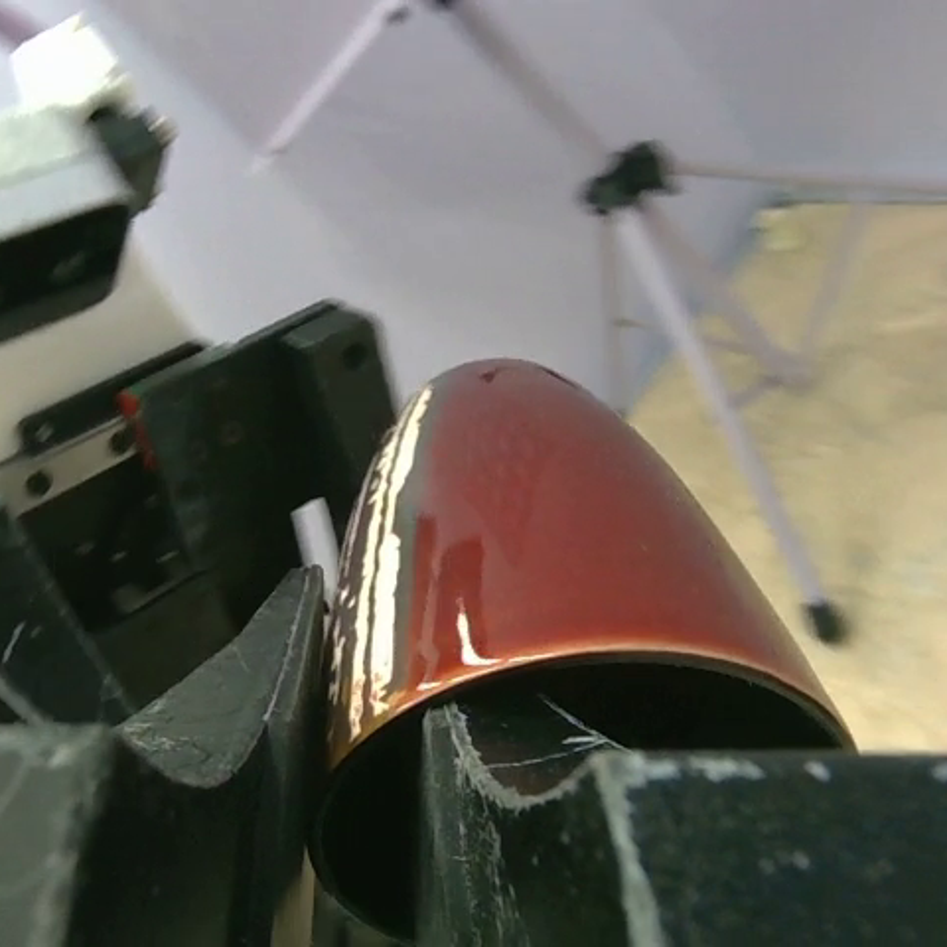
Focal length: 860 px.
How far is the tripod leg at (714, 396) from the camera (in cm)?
54.6
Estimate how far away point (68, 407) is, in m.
0.19
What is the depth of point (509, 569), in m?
0.11
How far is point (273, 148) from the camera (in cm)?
61.5
